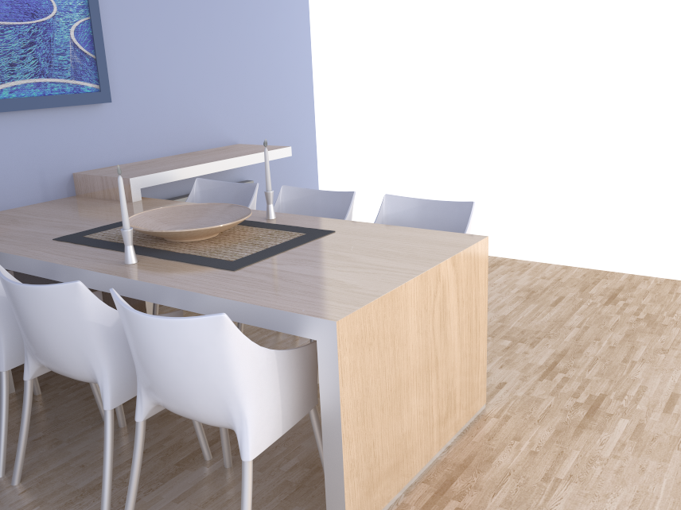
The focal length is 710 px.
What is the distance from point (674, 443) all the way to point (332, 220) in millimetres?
1578

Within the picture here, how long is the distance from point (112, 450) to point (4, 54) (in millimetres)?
2127

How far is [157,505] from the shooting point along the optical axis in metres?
2.32

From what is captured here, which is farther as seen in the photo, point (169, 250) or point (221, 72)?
point (221, 72)

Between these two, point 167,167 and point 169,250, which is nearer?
point 169,250

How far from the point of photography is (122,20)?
3974 millimetres

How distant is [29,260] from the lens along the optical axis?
2640 mm

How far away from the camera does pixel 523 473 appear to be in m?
2.39

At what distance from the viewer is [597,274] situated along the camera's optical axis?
4433 millimetres

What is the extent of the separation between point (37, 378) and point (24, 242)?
2.57 ft

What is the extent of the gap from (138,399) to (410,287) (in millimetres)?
884

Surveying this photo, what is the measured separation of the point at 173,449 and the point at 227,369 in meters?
1.00

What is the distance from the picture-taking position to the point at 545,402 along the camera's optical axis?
2.86 m

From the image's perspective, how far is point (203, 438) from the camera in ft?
8.35

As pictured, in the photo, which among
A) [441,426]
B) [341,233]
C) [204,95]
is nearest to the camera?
[441,426]

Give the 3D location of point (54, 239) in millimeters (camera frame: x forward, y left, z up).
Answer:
(2888, 1155, 62)

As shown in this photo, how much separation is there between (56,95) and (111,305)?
3.75 feet

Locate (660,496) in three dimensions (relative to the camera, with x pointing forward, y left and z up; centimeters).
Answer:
(223, -103, -77)

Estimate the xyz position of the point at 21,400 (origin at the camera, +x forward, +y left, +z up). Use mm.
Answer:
(3110, 1389, -636)

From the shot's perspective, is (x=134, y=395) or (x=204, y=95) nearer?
(x=134, y=395)

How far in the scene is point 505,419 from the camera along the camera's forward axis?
2.75m

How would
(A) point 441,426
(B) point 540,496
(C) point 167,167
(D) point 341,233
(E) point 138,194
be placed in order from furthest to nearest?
(C) point 167,167 > (E) point 138,194 > (D) point 341,233 > (A) point 441,426 > (B) point 540,496

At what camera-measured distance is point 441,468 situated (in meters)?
2.44
